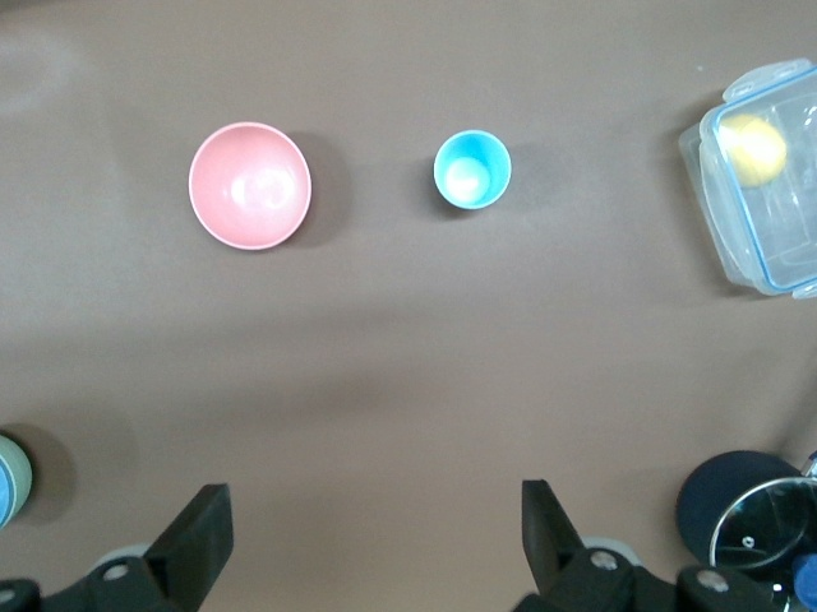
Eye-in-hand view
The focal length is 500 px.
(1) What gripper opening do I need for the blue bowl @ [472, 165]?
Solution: roughly 3.2 inches
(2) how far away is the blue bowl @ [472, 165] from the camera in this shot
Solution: Its depth is about 21.9 inches.
